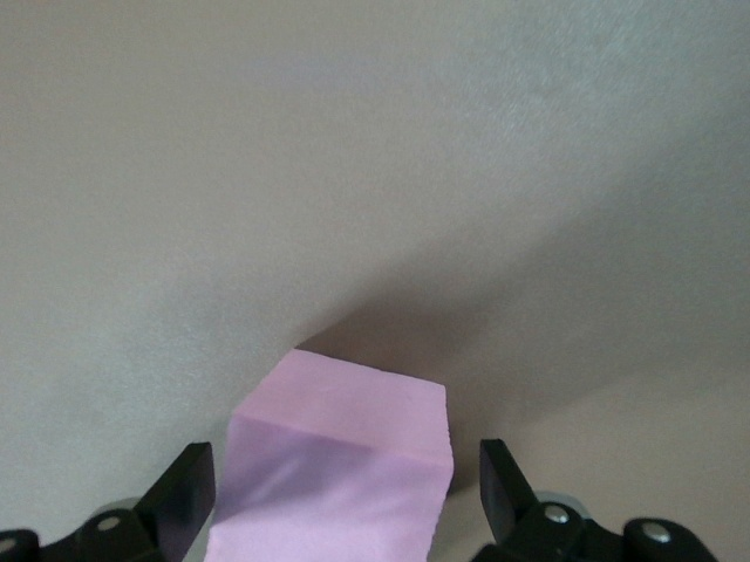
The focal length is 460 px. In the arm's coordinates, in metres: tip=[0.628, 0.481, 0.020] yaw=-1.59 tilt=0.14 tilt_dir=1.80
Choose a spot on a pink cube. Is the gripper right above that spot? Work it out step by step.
Pink cube: at (341, 458)
Where the gripper would land: (348, 447)
Offset right in the picture ≈ 0.006 m
Offset up in the picture ≈ 0.017 m (measured parallel to the ground, though from here the point appears below the landing spot)
Picture right, in the arm's axes = (cos(yaw), sin(yaw)) = (cos(-1.59), sin(-1.59)) = (-0.019, -1.000)
Picture up, in the arm's axes = (-sin(yaw), cos(yaw)) = (1.000, -0.019)
Move = offset right * picture right + offset up * picture up = 0.006 * (-0.019, -1.000) + 0.017 * (1.000, -0.019) = (0.017, -0.006) m
Target = tip + move = (0.628, 0.481) + (0.017, -0.006) = (0.645, 0.475) m
Length of the move = sqrt(0.017^2 + (-0.006)^2) = 0.018 m
Lined up (within 0.02 m)? 0.018 < 0.02, so yes
